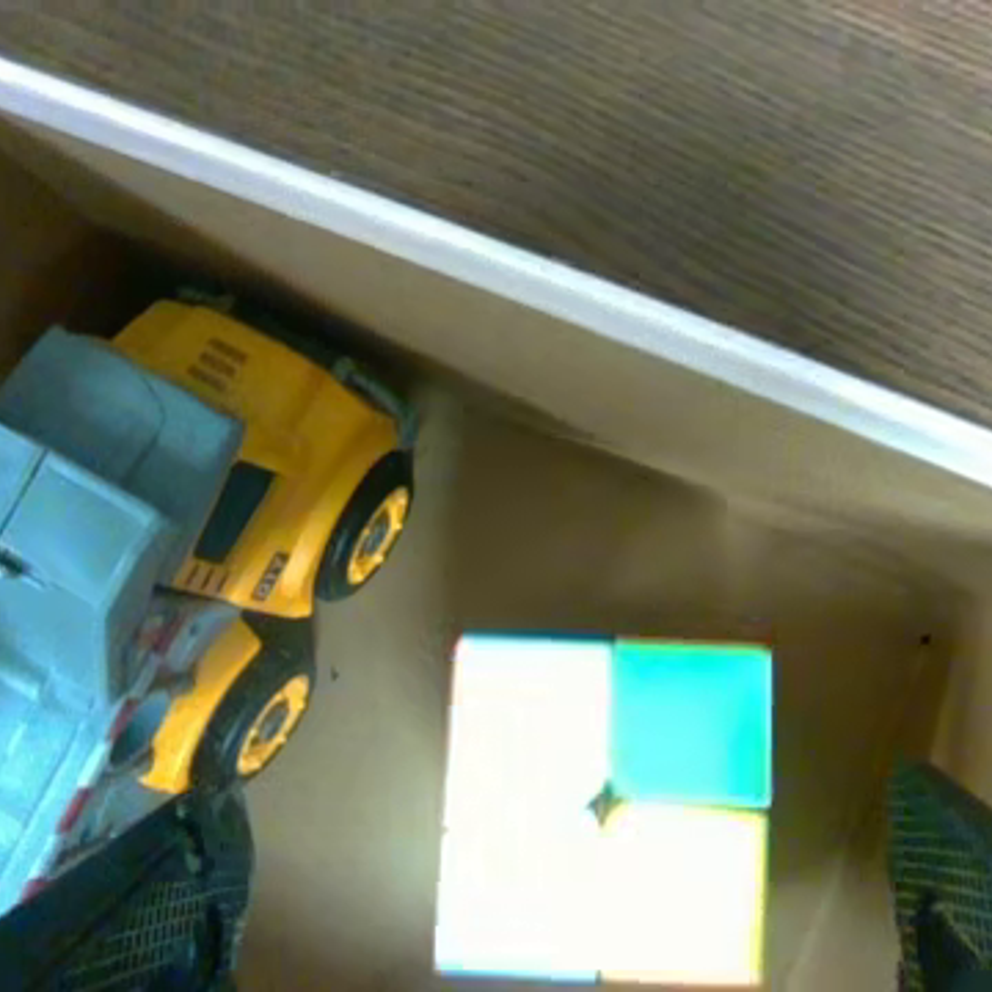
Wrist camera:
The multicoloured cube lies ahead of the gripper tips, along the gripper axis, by 3.9 centimetres.
